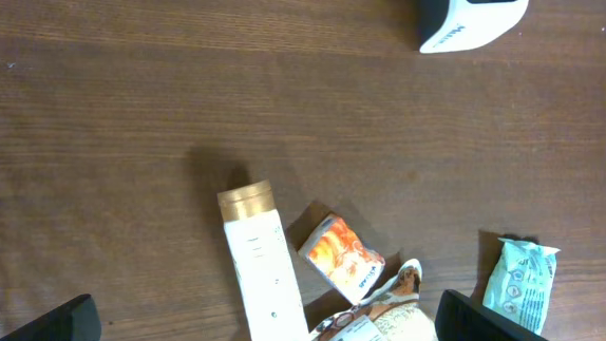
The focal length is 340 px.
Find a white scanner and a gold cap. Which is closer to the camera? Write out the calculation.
White scanner: at (462, 24), depth: about 31.6 cm
Gold cap: at (246, 201), depth: about 28.7 cm
Depths: 28.7 < 31.6
Closer: gold cap
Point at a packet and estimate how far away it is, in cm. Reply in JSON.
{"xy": [516, 297], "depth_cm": 37.4}
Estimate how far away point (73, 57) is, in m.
0.292
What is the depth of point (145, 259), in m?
0.310
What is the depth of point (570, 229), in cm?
42.7
